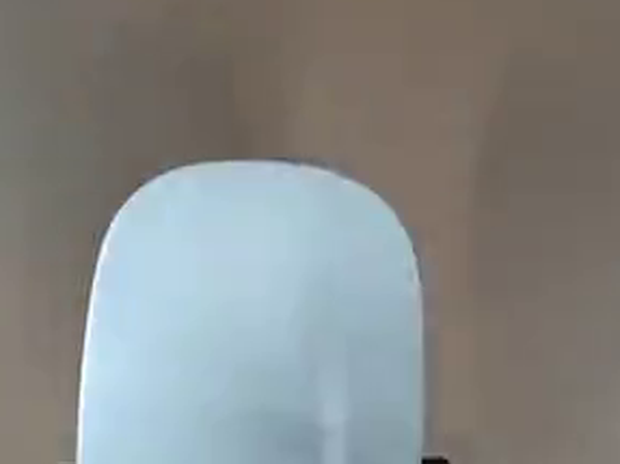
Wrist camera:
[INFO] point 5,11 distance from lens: 9.0 inches
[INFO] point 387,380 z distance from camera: 5.6 inches
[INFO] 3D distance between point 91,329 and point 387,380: 2.0 inches
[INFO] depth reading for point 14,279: 9.6 inches
